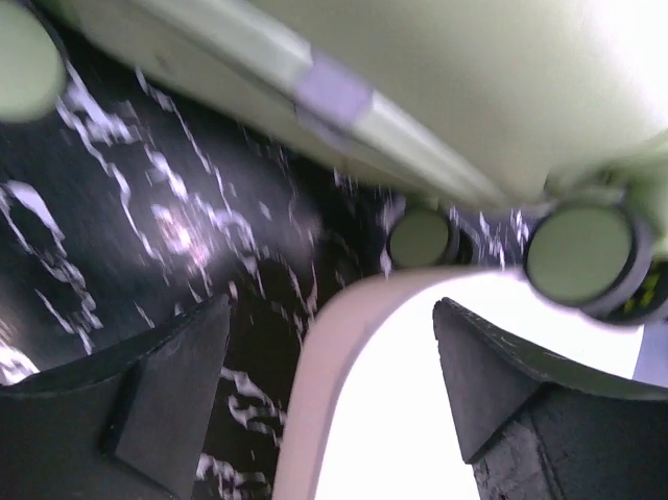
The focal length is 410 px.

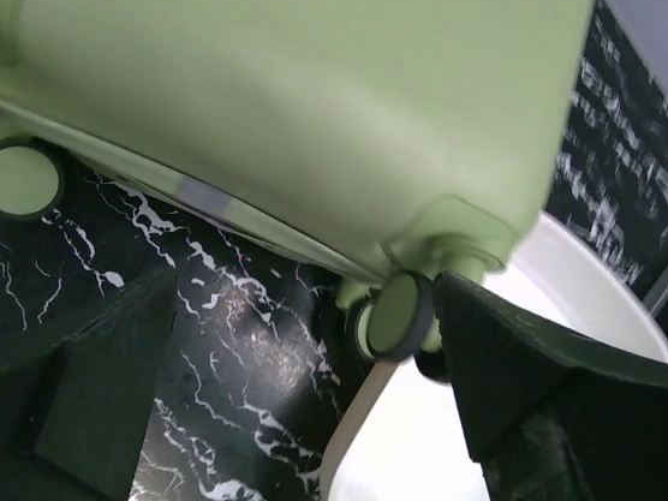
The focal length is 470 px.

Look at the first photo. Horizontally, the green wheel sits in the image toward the right.
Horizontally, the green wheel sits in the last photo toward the left.
